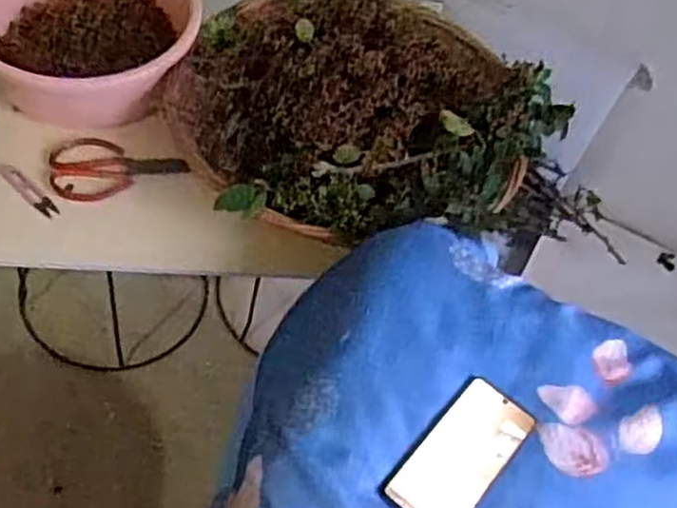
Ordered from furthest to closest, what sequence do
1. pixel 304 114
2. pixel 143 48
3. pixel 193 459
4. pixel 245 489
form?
pixel 193 459, pixel 143 48, pixel 304 114, pixel 245 489

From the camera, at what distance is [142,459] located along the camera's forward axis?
127.3 centimetres

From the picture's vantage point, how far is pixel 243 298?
1.39 metres

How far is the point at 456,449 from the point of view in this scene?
0.72m

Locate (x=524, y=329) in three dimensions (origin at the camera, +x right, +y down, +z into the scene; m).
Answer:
(0.192, 0.079, 0.799)

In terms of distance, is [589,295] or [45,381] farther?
[589,295]

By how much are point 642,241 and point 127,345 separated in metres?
1.06

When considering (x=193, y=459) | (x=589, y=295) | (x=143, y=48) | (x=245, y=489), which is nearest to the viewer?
(x=245, y=489)

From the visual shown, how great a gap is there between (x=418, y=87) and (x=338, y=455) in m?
0.56

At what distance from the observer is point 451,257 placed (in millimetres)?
835

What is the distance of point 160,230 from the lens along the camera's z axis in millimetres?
991

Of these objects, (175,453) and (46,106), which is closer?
(46,106)

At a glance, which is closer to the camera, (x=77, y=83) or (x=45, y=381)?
(x=77, y=83)

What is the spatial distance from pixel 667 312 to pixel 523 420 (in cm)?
105.0

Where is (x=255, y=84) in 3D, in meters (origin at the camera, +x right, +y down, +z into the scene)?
(-0.110, -0.222, 0.999)

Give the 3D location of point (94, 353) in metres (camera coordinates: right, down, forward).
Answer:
(-0.432, 0.176, 1.306)

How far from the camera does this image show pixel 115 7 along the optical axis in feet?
3.48

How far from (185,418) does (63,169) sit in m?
0.51

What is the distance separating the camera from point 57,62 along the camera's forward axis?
1057 millimetres

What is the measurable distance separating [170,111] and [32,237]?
9.59 inches

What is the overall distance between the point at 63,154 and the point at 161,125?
13.6 centimetres

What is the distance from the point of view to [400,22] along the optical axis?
107.8cm

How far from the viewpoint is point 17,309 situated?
4.264 feet
